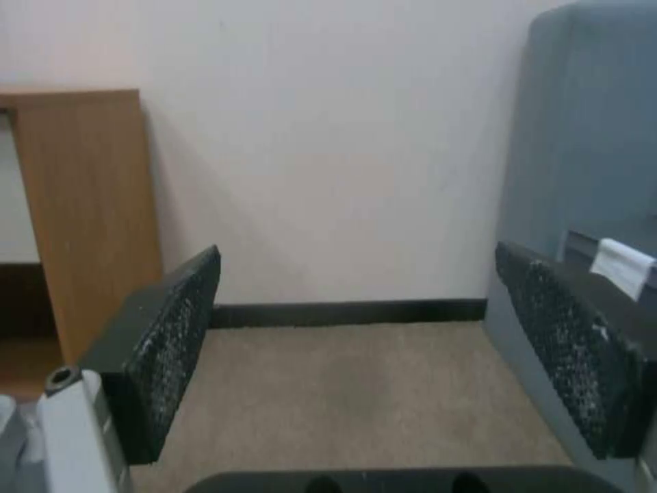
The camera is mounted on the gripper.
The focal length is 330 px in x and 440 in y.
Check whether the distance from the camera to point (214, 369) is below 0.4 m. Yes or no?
no

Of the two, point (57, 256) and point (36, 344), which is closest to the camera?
point (57, 256)

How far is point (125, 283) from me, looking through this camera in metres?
0.645 m

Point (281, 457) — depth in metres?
0.609 m

